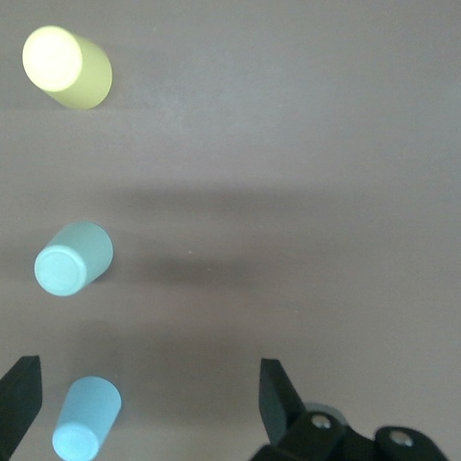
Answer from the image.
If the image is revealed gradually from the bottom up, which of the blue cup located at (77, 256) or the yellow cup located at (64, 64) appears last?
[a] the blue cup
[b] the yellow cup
[b]
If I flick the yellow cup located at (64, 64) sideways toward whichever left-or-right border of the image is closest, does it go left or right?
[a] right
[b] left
[b]
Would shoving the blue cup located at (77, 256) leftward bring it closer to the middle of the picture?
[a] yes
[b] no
[b]
